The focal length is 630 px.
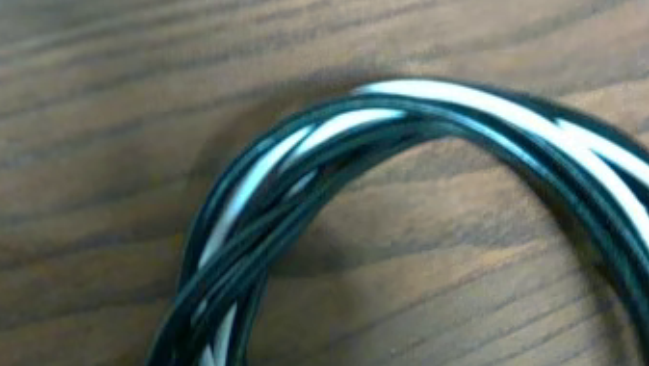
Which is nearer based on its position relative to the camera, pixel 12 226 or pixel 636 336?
pixel 12 226

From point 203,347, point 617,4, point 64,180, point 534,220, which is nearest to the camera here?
point 203,347

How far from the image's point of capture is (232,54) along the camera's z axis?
0.159 meters

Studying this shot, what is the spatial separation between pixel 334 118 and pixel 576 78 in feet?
0.250

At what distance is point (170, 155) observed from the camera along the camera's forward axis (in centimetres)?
14.6

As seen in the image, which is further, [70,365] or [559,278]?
[559,278]

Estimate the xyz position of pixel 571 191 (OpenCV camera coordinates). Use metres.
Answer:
(0.056, 0.002, 0.149)

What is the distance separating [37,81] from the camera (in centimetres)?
14.6

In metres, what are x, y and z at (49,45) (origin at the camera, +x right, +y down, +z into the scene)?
(-0.068, -0.034, 0.150)

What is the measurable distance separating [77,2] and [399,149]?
0.089m

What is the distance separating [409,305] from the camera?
0.146 metres

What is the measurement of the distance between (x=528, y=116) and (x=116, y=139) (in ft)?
0.311

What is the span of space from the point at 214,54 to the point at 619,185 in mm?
99

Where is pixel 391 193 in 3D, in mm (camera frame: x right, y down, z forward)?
(16, 3, 154)

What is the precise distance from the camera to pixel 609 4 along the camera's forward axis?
0.189 meters

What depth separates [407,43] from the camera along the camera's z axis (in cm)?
17.0

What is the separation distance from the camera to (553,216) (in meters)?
0.161

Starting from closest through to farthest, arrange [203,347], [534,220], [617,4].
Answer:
[203,347] < [534,220] < [617,4]

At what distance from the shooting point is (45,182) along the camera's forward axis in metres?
0.138

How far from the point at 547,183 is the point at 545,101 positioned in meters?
0.020

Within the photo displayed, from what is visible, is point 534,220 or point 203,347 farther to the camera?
point 534,220

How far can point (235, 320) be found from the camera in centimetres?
12.5

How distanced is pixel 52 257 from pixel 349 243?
0.067m
